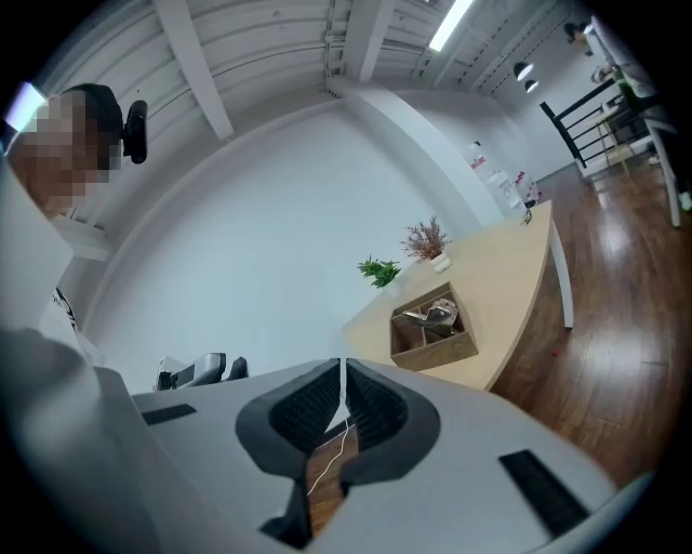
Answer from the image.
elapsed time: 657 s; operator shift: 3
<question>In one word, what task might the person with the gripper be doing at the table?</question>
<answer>Unclear</answer>
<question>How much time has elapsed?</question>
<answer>The elapsed time is 657 s.</answer>
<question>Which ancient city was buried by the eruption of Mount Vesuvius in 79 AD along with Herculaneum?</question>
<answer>Pompeii was buried along with Herculaneum.</answer>
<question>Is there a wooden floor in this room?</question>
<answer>Yes, a brown wooden floor.</answer>
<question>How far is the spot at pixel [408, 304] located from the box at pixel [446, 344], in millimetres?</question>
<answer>186</answer>
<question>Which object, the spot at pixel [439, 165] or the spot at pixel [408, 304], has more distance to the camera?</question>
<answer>spot at pixel [439, 165]</answer>
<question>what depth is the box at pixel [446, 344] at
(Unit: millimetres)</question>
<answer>289</answer>
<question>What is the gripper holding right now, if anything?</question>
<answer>The gripper isn't holding anything.</answer>
